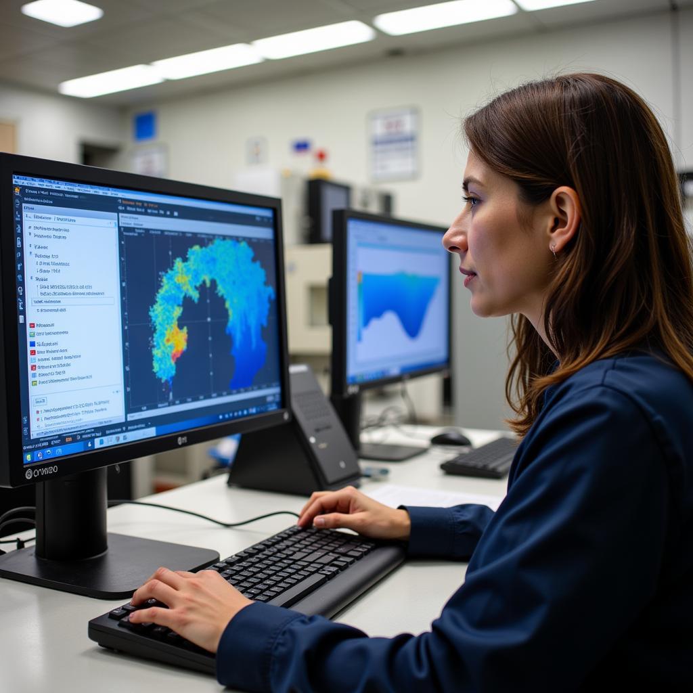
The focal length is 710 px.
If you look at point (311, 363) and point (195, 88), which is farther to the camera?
point (195, 88)

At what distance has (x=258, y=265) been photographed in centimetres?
109

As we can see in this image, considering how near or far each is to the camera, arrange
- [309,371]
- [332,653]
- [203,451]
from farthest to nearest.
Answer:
[203,451] > [309,371] > [332,653]

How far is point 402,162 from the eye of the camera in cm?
475

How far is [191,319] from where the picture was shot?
3.11ft

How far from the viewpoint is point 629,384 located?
536 millimetres

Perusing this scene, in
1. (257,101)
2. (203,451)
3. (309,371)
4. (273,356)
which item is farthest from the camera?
(257,101)

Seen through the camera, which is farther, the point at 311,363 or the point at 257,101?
the point at 257,101

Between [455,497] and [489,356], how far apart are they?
974 mm

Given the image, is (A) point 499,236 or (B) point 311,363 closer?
(A) point 499,236

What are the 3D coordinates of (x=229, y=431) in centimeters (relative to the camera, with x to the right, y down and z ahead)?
(-17, 12, 101)

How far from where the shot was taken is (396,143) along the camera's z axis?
4.75 m

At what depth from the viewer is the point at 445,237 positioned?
0.79 meters

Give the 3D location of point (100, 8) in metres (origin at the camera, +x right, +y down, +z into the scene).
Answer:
(-1.35, -1.86, 3.90)

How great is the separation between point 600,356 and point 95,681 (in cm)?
51

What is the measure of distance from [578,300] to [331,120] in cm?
464

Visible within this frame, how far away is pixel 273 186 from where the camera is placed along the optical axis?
138 inches

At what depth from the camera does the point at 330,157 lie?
5.02m

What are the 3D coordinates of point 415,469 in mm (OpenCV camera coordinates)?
(142, 251, 1446)

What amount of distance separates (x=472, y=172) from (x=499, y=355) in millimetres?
1371

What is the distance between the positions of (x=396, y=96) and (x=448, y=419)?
2179 mm

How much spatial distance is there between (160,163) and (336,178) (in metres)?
1.87

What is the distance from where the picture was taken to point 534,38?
4.25 meters
